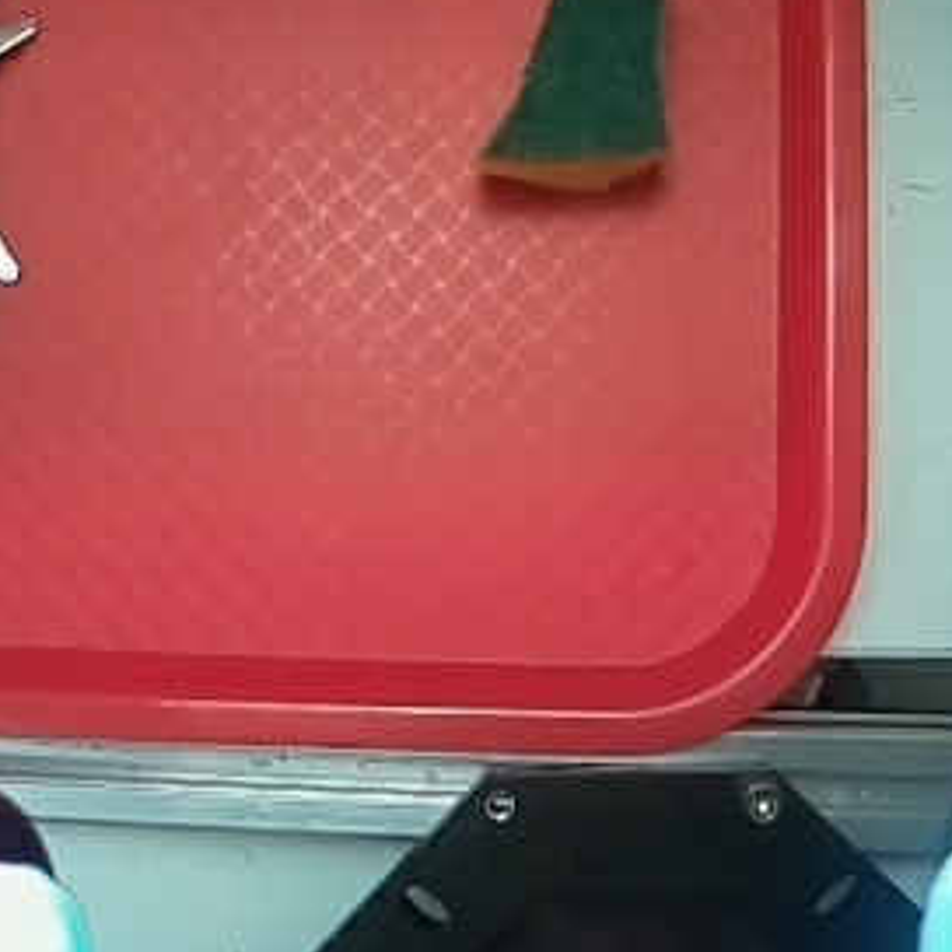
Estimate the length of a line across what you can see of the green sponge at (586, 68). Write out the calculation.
Physical span ≈ 3.1 cm
Endpoints: (534, 45), (662, 102)
Span in pixels = √((662 − 534)² + (102 − 45)²) = 140 px
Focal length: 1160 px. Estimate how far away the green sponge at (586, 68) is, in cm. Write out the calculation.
Distance = focal length × physical span / span in pixels = 1160 × 3.1 / 140 = 25.7 cm
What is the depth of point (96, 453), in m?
0.281
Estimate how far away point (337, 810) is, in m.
0.274
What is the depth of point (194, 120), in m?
0.286
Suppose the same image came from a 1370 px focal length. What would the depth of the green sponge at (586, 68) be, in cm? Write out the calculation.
Distance = focal length × physical span / span in pixels = 1370 × 3.1 / 140 = 30.3 cm
